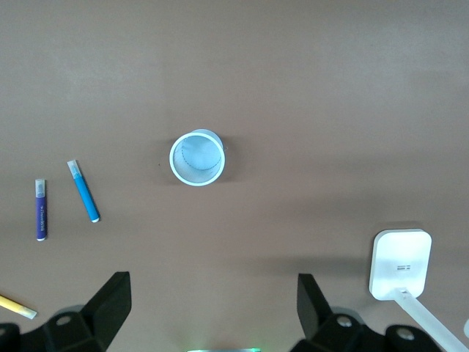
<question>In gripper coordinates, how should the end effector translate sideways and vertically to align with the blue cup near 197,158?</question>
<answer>Left by 2.4 inches, then up by 2.0 inches.</answer>
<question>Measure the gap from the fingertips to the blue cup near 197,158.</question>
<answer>16.2 inches.</answer>
